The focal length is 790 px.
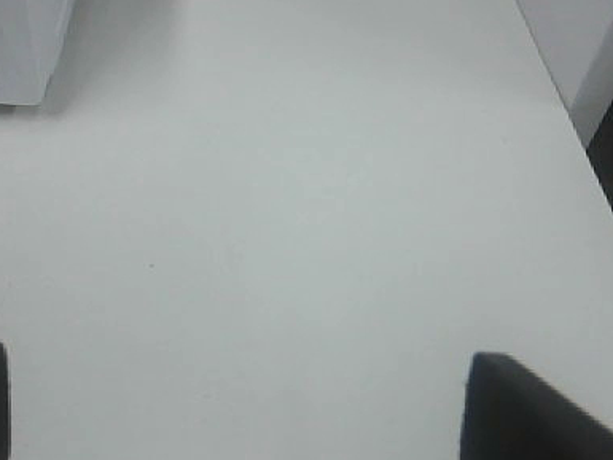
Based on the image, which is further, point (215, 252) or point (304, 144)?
point (304, 144)

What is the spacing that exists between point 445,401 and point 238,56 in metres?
0.292

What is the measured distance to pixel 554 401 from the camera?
0.109 meters

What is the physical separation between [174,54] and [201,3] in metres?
0.069

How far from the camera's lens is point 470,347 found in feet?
1.392

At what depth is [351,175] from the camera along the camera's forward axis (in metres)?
0.500

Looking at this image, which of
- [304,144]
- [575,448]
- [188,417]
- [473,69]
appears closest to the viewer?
[575,448]

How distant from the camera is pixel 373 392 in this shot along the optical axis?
399 millimetres

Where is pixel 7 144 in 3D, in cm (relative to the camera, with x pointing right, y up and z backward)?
(-18.5, 5.3, -48.1)

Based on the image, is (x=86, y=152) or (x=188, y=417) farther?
(x=86, y=152)

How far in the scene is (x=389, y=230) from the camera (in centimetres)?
47.3

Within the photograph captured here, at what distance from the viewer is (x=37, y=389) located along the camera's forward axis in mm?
376

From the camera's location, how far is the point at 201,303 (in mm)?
421

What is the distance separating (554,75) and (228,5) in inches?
9.77

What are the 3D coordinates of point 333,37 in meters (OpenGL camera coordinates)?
(0.020, 0.145, -0.598)

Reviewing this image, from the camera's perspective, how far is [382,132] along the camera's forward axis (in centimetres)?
53.0

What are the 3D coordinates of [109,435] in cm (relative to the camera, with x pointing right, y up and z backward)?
(-9.1, -9.4, -36.6)

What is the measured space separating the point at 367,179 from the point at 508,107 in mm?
132

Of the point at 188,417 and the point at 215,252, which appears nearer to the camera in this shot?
the point at 188,417

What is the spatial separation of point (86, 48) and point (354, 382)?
311mm

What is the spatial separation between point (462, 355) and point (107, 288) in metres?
0.188

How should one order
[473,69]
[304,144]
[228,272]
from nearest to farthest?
1. [228,272]
2. [304,144]
3. [473,69]

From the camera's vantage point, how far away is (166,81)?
539 mm
